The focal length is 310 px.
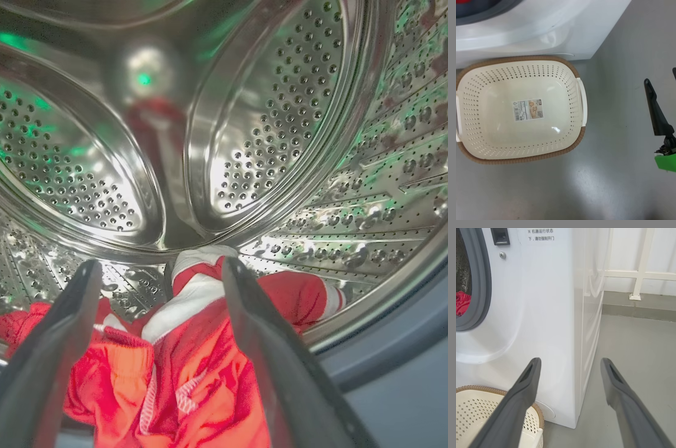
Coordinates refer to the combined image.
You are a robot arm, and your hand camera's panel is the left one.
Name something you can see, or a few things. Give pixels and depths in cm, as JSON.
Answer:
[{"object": "steel drum", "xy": [61, 162], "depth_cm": 38.3}]

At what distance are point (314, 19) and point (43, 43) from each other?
300 mm

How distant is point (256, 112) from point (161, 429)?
35.5 cm

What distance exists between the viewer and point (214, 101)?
380 millimetres

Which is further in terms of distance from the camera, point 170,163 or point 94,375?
point 170,163

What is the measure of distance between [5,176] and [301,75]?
0.40m

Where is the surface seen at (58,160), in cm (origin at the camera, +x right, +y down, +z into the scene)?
(-22.3, -8.7, 38.2)

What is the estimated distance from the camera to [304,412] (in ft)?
0.20

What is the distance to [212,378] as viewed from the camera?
0.17 m

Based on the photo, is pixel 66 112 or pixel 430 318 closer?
pixel 430 318

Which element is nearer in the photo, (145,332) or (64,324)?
(64,324)

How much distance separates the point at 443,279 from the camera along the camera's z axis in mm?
155

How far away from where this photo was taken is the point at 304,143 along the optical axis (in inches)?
16.49

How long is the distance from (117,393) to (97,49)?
34.8 centimetres

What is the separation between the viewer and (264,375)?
0.07m

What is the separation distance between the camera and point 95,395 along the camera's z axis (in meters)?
0.16

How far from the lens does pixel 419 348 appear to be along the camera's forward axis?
151mm

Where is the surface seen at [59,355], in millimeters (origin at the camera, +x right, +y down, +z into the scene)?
(-38, 31, 64)
